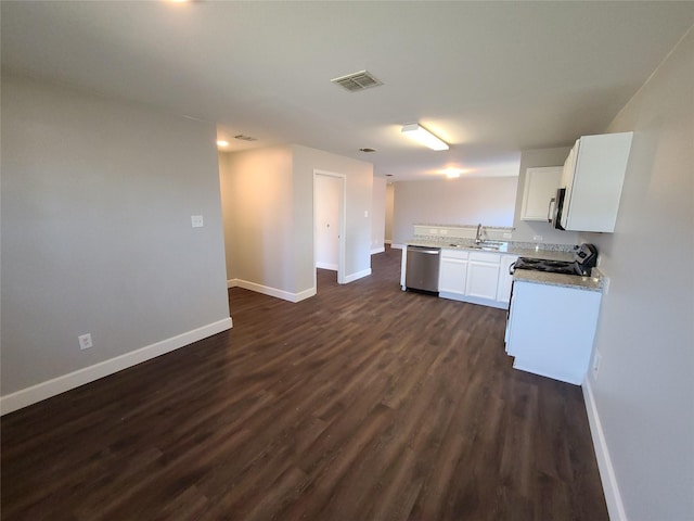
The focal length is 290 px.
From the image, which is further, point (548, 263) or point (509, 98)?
point (548, 263)

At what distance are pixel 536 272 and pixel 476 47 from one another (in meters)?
2.19

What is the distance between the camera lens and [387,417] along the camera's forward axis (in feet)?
7.16

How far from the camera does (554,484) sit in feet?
5.48

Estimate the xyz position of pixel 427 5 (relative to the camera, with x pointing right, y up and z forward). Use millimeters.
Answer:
(364, 1146, 1292)

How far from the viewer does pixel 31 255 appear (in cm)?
220

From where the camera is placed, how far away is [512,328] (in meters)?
2.85

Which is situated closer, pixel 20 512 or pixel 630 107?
pixel 20 512

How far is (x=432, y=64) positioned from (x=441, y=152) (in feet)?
10.1

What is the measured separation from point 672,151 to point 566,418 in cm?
193

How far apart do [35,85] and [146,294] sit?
183cm

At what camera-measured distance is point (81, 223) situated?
2.42m

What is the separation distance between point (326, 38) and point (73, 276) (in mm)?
2708

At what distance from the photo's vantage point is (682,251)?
123 cm

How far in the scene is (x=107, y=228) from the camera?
8.43ft

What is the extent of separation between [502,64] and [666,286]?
4.94 ft

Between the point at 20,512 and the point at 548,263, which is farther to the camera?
the point at 548,263

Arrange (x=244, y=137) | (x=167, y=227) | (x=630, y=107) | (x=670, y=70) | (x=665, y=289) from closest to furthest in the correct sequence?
(x=665, y=289) < (x=670, y=70) < (x=630, y=107) < (x=167, y=227) < (x=244, y=137)

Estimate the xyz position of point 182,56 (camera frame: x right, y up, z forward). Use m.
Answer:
(-1.02, 1.26, 1.78)

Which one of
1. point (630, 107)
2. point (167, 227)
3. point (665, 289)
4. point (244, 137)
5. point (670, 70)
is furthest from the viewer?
point (244, 137)

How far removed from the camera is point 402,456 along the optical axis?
72.5 inches

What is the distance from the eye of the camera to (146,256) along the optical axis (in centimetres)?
285

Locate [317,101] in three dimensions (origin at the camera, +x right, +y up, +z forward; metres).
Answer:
(-0.26, 1.36, 2.46)
